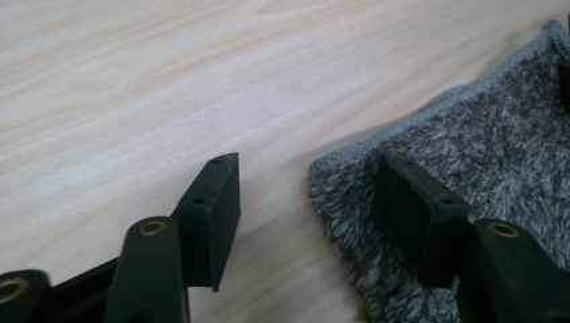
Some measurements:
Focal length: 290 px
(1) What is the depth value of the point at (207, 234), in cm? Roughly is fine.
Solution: 7cm
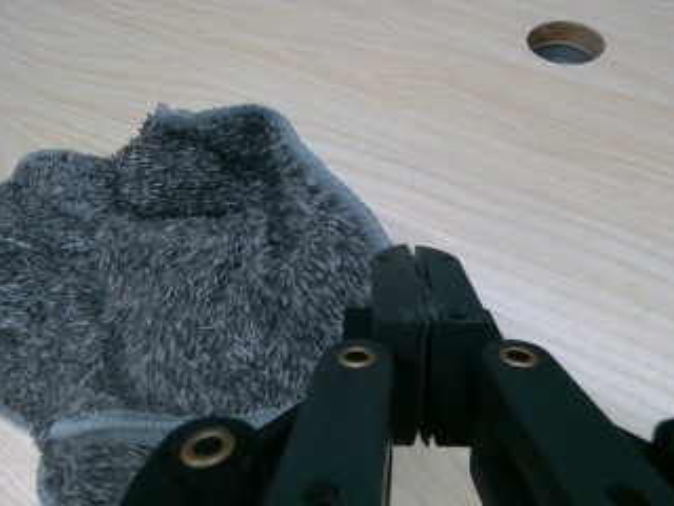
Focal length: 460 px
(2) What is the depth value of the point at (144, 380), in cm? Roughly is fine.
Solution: 20cm
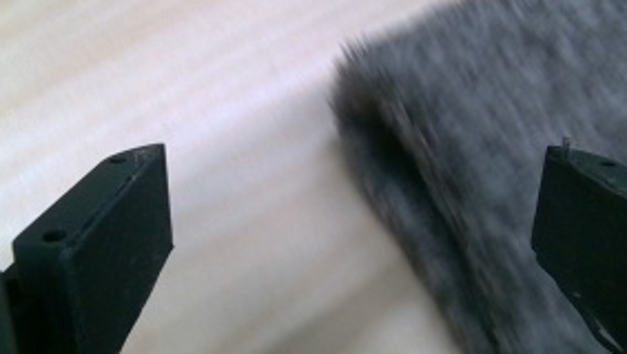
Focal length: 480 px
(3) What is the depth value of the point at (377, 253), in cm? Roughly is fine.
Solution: 14cm
